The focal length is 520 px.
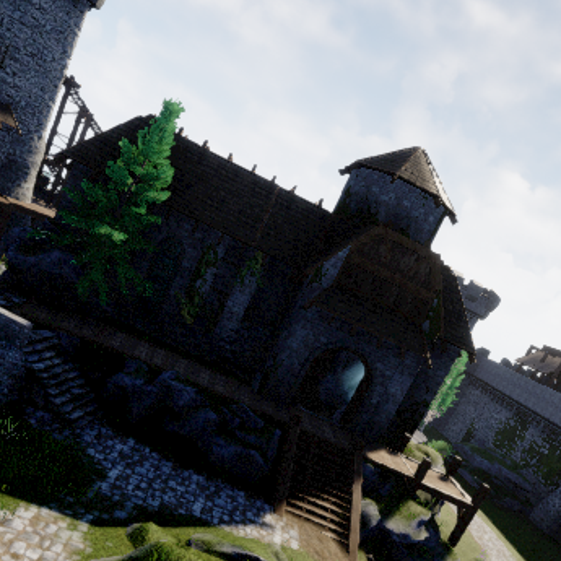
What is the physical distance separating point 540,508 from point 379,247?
101ft

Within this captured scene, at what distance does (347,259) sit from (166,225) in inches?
348

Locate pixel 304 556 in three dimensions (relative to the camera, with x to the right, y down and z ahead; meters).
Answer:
(0.79, 8.82, 15.31)

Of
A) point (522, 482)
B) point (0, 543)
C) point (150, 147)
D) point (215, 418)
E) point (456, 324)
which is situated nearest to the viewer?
point (0, 543)

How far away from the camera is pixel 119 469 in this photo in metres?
15.4

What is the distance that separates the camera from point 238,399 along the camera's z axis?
2102cm

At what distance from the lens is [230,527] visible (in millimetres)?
14878

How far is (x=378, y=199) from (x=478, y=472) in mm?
29305

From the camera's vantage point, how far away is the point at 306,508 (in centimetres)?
1791

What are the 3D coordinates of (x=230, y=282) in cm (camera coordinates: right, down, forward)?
(-250, 26, 2600)

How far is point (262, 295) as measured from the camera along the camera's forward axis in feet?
85.8

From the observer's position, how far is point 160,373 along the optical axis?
67.5ft

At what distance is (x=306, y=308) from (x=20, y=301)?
11571 millimetres

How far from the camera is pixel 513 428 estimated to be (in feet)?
168

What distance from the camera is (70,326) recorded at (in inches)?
804

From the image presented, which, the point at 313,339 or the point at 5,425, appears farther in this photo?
the point at 313,339

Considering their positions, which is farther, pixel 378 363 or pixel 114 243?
pixel 378 363

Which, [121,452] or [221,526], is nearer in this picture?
[221,526]

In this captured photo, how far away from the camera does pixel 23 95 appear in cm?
3685

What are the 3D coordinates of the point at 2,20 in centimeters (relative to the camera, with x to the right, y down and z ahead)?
(-1701, -1541, 3490)

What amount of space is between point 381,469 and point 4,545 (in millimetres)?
17123

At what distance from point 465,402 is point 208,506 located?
5324cm

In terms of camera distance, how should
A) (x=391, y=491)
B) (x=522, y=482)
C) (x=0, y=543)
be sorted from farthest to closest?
1. (x=522, y=482)
2. (x=391, y=491)
3. (x=0, y=543)
